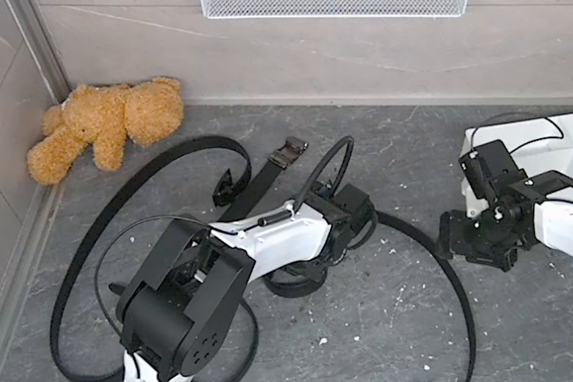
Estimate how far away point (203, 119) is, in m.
1.212
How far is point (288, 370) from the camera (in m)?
0.883
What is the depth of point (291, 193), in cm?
108.6
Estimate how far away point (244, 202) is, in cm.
107.6
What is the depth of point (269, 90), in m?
1.249
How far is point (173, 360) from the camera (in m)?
0.534
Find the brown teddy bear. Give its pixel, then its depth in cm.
(144, 112), 108.1 cm
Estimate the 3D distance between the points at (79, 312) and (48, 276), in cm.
9.5
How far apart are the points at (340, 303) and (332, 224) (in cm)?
28.0
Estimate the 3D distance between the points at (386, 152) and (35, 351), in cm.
69.1
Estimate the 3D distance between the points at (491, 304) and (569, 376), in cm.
14.9
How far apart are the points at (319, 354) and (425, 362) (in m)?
0.162
